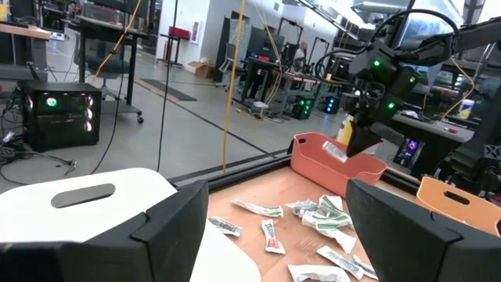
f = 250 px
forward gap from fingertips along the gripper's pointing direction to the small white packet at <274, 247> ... 171 mm
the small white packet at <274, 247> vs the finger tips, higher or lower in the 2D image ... lower
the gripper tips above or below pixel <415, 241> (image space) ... above
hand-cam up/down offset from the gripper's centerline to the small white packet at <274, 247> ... 187 mm down
